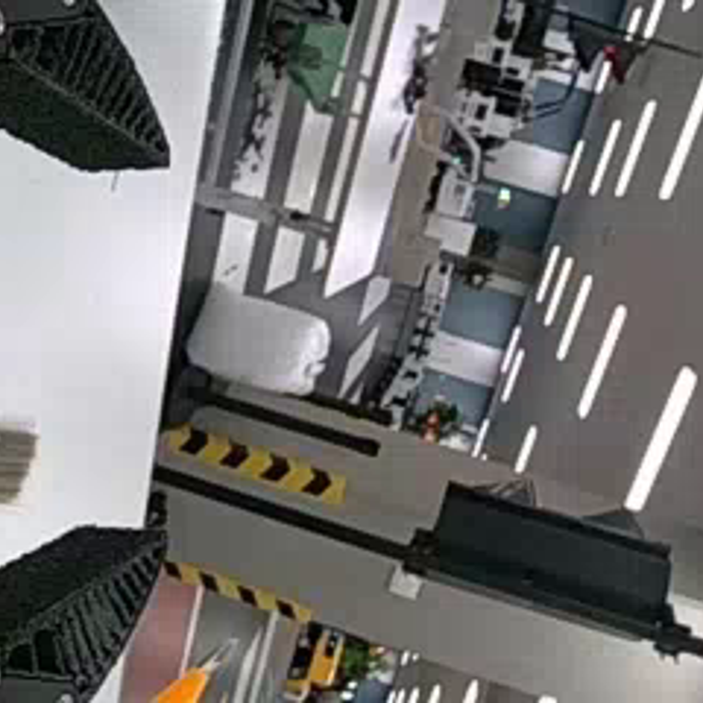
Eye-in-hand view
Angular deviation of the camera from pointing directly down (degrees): 83 degrees
